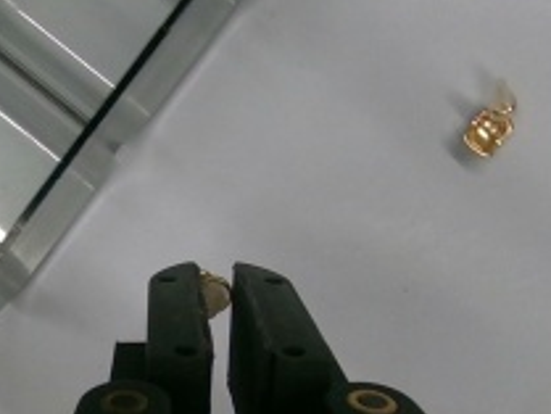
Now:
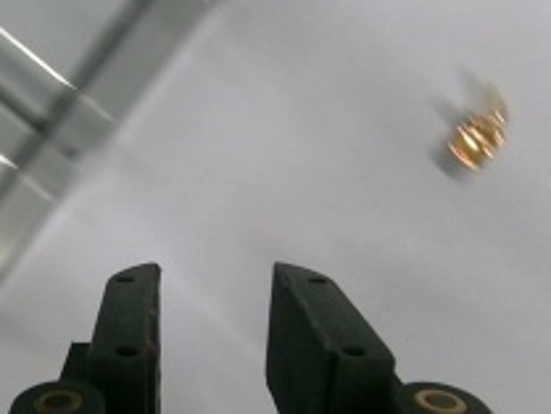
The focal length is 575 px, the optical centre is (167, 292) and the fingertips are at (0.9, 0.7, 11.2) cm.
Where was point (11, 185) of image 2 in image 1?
[58, 177]
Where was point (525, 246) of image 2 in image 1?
[533, 230]
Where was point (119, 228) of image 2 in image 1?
[152, 215]
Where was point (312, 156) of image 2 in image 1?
[331, 147]
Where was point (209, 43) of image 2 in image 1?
[237, 42]
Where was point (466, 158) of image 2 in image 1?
[477, 147]
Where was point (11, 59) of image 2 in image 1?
[56, 59]
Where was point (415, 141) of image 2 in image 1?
[429, 131]
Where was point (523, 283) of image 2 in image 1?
[530, 265]
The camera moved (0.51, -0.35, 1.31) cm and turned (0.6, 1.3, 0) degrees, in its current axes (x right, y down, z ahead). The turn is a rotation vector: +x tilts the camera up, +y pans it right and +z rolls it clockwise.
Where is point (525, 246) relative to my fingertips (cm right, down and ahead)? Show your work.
Match in image 1: (533, 230)
Lens distortion: small, but the shift is too small to rely on once the turn is undone
Depth by eye ≈ 14.5 cm
Right of the camera = (x - centre x) × depth / focal length = (525 - 167) × 14.5 / 575 = 9.0 cm
Down from the camera = (y - centre y) × depth / focal length = (246 - 292) × 14.5 / 575 = -1.2 cm
Offset = (right, down, depth) - fingertips = (9.0, -1.2, 14.5) - (0.9, 0.7, 11.2) = (8.1, -1.9, 3.3) cm
Between the fingers? no
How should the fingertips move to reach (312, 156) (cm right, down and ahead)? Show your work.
Match in image 1: (331, 147)
Lens distortion: small
Without the rotation = (331, 147) rotated by (-0.6, -1.3, 0) degrees = (317, 154)
Shift in x = 317 - 312 = 5 px, too small to triangulate
Depth by eye ≈ 14.5 cm
Right of the camera = (x - centre x) × depth / focal length = (312 - 167) × 14.5 / 575 = 3.7 cm
Down from the camera = (y - centre y) × depth / focal length = (156 - 292) × 14.5 / 575 = -3.4 cm
Offset = (right, down, depth) - fingertips = (3.7, -3.4, 14.5) - (0.9, 0.7, 11.2) = (2.8, -4.1, 3.3) cm
Between the fingers? no
